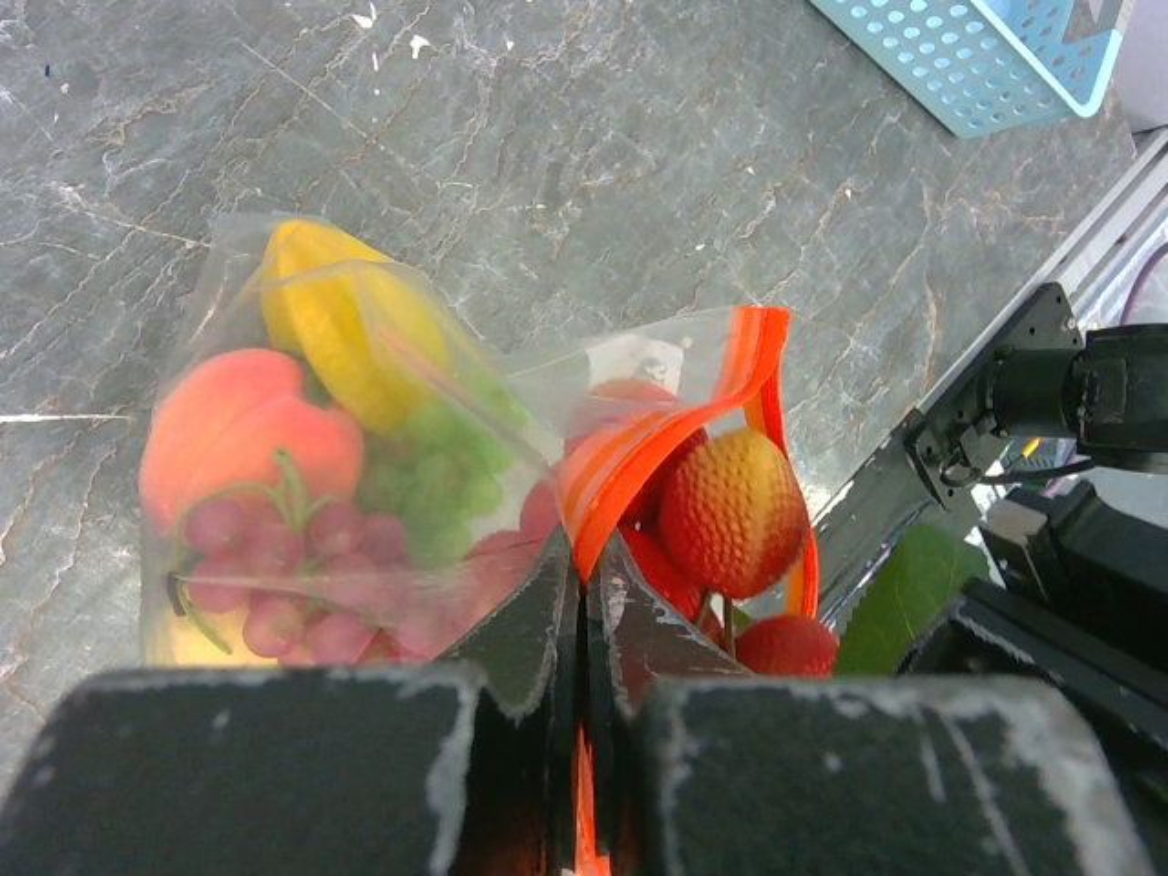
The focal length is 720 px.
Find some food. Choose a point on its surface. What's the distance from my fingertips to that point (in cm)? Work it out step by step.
Where the fingertips would meet: at (583, 529), depth ≈ 14.9 cm
Food: at (752, 519), depth ≈ 16.5 cm
Ahead = object depth - fingertip depth = 16.5 - 14.9 = 1.6 cm
Right of the fingertips ≈ 3.9 cm
Down from the fingertips ≈ 0.0 cm
Distance = sqrt(ahead^2 + right^2 + down^2) = sqrt(1.6^2 + 3.9^2 + 0.0^2) = 4.2 cm
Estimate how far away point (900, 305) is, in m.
0.484
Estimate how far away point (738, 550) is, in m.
0.164
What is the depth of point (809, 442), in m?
0.457
